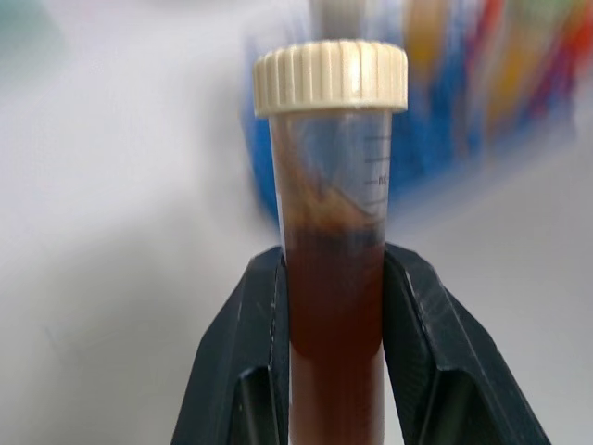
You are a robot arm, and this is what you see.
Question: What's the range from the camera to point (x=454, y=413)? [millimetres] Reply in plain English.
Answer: The camera is separated from point (x=454, y=413) by 60 millimetres.

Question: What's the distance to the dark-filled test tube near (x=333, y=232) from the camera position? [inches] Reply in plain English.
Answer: The dark-filled test tube near (x=333, y=232) is at a depth of 2.9 inches.

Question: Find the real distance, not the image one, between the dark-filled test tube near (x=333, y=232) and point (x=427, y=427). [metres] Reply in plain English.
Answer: The 3D distance between the dark-filled test tube near (x=333, y=232) and point (x=427, y=427) comes to 0.039 metres.

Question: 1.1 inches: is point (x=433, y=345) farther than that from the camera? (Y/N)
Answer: Y.

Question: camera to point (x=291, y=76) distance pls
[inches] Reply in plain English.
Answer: The distance from the camera to point (x=291, y=76) is 2.7 inches.

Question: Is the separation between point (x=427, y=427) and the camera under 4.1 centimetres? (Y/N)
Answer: N.

